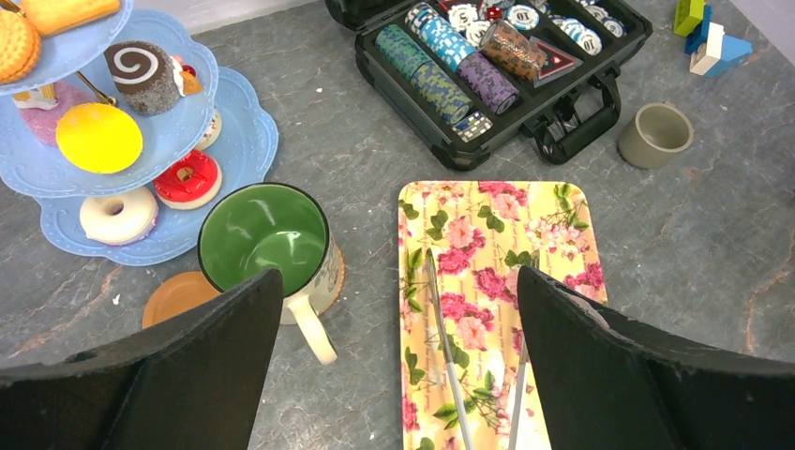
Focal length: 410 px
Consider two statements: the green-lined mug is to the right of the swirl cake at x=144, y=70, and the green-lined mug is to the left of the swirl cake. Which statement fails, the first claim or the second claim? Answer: the second claim
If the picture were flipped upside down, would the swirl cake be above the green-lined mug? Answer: no
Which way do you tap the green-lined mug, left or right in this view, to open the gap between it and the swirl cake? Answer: right
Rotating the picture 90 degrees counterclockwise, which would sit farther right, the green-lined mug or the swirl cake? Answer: the green-lined mug
